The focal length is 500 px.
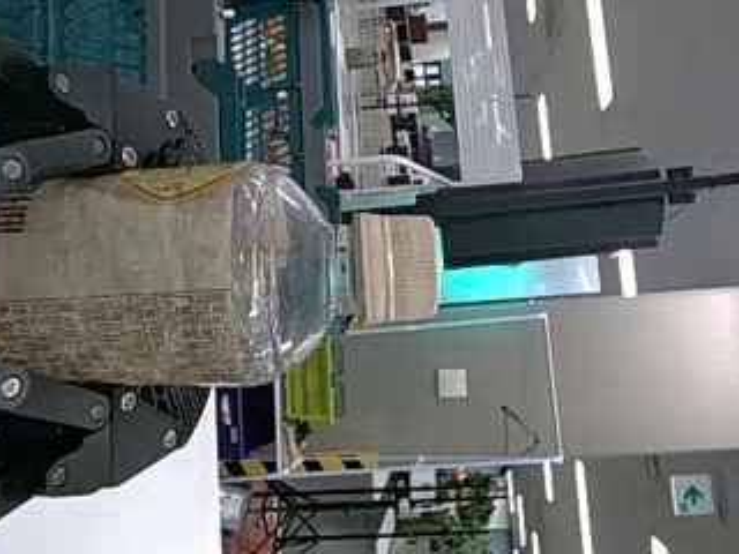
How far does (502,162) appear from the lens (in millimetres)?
1618

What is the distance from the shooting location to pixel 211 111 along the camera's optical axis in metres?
0.324

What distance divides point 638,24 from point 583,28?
1.597 m

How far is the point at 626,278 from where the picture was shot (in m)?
4.021

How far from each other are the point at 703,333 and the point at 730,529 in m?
1.529

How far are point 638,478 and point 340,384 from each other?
3.356 meters

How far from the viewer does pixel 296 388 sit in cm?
206.1

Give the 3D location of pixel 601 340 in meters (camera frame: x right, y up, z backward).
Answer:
(1.034, -0.283, -2.177)

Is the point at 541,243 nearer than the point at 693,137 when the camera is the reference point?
Yes

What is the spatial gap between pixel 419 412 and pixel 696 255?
6.895 feet

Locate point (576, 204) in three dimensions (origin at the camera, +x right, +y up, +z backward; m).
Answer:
(0.658, 0.232, -1.560)

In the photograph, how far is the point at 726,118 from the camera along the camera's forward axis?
2.617 m

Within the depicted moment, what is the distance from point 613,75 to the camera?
14.101ft

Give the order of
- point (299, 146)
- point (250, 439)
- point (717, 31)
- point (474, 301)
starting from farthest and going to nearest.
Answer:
1. point (717, 31)
2. point (474, 301)
3. point (250, 439)
4. point (299, 146)

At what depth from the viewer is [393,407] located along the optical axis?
7.534 ft

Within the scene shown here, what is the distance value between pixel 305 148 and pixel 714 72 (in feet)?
10.189

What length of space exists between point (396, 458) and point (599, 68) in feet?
13.394

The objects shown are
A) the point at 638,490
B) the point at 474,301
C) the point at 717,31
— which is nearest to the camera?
the point at 474,301

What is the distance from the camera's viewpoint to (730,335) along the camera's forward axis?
2098mm

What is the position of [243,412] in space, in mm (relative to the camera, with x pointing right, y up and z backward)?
(-496, -536, -2016)

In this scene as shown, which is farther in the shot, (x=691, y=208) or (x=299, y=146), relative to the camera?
(x=691, y=208)

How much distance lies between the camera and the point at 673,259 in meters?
3.322

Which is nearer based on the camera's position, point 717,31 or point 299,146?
point 299,146
